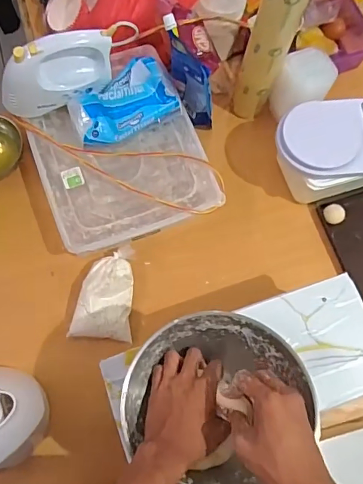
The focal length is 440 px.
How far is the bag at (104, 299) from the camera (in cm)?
73.9
